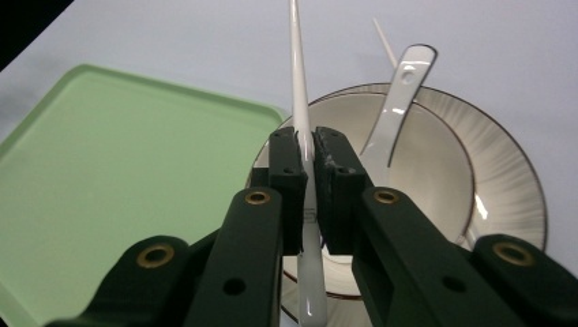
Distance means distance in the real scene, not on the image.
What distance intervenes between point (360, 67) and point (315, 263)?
234mm

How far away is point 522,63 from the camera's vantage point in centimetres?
23.4

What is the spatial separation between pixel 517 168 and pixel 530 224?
0.111ft

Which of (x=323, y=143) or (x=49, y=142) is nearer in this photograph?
(x=323, y=143)

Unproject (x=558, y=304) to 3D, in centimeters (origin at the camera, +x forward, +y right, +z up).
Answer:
(4.9, 4.5, -2.3)

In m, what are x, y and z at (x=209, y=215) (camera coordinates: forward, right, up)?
(0.250, -0.067, -0.044)

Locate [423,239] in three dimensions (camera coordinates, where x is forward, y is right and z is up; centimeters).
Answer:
(6.1, 2.8, -1.6)

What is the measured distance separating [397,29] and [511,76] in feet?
0.362

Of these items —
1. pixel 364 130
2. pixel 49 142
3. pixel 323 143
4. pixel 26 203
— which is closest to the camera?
pixel 323 143

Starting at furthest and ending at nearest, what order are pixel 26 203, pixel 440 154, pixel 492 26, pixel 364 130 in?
1. pixel 26 203
2. pixel 492 26
3. pixel 364 130
4. pixel 440 154

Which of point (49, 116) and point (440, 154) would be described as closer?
point (440, 154)

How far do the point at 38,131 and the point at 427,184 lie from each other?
0.474 meters

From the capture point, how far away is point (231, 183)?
258 millimetres

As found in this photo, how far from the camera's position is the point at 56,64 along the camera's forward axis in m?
0.481

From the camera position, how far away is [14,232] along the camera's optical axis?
12.50 inches

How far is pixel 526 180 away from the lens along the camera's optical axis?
6.69 inches

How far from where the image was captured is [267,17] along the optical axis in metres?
0.362

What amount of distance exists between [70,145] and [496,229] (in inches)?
17.13

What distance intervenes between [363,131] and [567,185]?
13.5 centimetres

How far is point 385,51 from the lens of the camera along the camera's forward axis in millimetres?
281

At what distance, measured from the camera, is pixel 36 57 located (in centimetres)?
52.0

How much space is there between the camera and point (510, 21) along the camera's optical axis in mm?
256
